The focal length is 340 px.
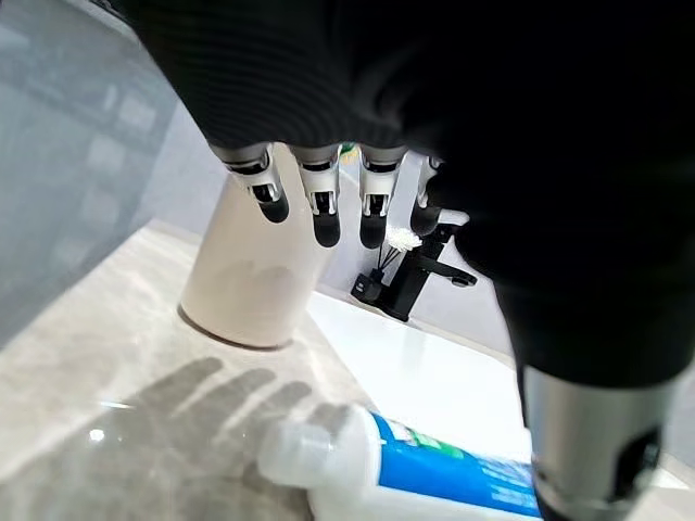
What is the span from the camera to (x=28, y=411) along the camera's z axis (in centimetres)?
10.9

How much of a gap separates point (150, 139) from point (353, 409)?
0.456 m

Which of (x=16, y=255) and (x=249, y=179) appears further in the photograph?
(x=16, y=255)

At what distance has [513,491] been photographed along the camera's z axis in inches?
5.64

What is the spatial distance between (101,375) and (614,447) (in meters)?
0.171

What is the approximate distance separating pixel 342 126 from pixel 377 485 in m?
0.115

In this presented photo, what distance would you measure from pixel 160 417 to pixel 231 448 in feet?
0.097

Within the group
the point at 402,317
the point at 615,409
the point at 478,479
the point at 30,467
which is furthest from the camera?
the point at 402,317

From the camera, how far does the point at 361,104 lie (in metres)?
0.066

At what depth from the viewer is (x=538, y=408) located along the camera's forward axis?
75mm

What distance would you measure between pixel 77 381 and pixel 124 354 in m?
0.026

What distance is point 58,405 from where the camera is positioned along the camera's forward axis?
116mm

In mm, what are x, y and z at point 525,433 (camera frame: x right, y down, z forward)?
(157, 139, 310)

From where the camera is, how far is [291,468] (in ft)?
0.374

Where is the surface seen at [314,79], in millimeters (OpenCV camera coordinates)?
(-7, -38, 62)

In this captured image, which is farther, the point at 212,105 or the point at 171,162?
the point at 171,162

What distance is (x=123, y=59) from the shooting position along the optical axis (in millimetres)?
398

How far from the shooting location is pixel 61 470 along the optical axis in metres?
0.097

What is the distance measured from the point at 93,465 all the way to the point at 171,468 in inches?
0.86

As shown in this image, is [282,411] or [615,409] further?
[282,411]

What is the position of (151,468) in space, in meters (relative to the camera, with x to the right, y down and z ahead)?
(-0.065, 0.060, 0.109)

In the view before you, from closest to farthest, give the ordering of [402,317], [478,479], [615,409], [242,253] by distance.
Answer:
[615,409] < [478,479] < [242,253] < [402,317]

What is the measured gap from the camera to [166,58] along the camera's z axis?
6.4cm
